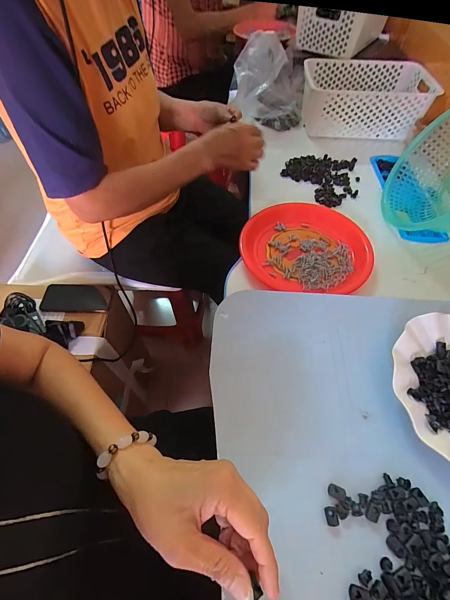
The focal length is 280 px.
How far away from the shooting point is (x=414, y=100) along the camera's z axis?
2.082ft

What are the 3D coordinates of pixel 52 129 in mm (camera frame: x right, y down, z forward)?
(-253, -250, 419)

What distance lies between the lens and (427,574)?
0.786 ft

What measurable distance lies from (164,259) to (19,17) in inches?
15.78

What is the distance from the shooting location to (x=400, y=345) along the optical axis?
33.5 cm

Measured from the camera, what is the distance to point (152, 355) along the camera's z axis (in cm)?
103.5

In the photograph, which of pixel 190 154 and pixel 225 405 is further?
pixel 190 154

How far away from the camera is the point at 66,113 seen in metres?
0.428

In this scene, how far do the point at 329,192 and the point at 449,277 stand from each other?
27.9cm

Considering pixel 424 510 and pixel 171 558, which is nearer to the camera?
pixel 171 558

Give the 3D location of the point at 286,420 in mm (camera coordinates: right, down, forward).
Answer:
(67, 133, 312)

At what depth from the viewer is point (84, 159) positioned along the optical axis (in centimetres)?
44.4

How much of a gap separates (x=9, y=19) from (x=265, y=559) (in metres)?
0.657

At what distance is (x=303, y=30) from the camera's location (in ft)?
2.355

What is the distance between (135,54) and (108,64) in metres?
0.110

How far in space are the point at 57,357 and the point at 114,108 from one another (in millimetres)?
439

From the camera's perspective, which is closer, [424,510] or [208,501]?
[208,501]

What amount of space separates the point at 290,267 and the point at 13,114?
0.487m

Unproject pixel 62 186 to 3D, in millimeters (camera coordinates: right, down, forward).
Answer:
(-263, -183, 460)

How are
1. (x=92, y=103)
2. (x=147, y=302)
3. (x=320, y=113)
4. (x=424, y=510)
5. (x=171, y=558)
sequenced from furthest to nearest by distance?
(x=147, y=302), (x=320, y=113), (x=92, y=103), (x=424, y=510), (x=171, y=558)

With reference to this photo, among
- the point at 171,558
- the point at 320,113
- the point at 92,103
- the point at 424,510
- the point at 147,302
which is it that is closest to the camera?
the point at 171,558

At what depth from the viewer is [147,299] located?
120.9cm

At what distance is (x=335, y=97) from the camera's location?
628mm
